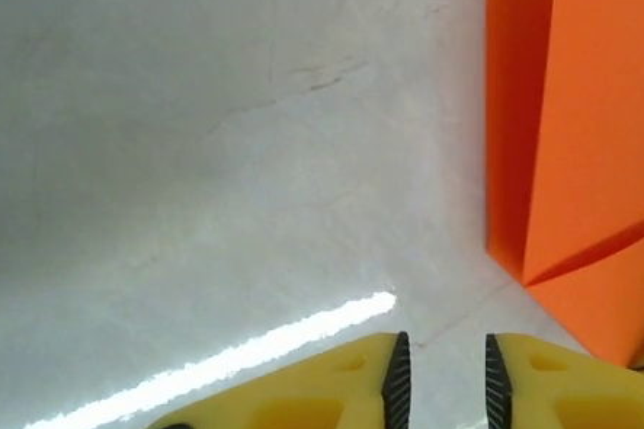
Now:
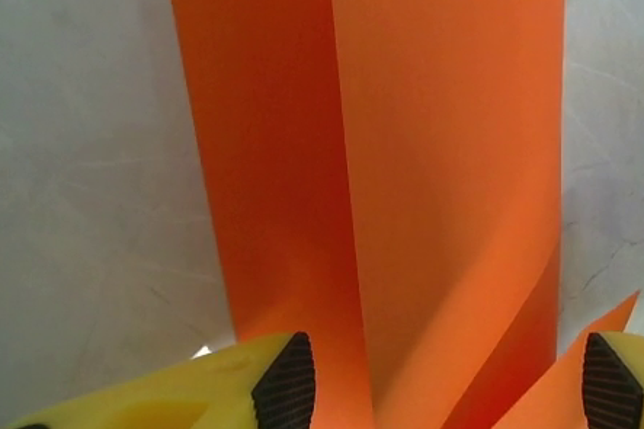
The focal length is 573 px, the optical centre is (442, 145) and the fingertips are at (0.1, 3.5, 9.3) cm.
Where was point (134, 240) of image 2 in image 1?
[454, 164]
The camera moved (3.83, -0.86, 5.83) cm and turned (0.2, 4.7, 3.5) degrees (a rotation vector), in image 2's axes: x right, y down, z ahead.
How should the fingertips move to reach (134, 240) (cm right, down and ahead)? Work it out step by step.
Same point in image 1: (454, 164)
Lens distortion: small
With the camera's turn undone = (454, 164) rotated by (-0.2, -4.7, -3.5) degrees = (408, 167)
Parallax in x = 408 - 134 = 274 px
Pixels from centre = 408 - 442 = -34 px
Depth = (focal length × move right - pixels from centre × move ahead) / parallax = (573 × 3.83 - (-34) × 5.83) / 274 = (2194.59 - (-198.22)) / 274 = 2392.81 / 274 = 8.7 cm
Right of the camera = (x - centre x) × depth / focal length = (134 - 442) × 8.7 / 573 = -4.7 cm
Down from the camera = (y - centre y) × depth / focal length = (240 - 145) × 8.7 / 573 = 1.4 cm
Offset = (right, down, depth) - fingertips = (-4.7, 1.4, 8.7) - (0.1, 3.5, 9.3) = (-4.8, -2.1, -0.6) cm
Between the fingers? no
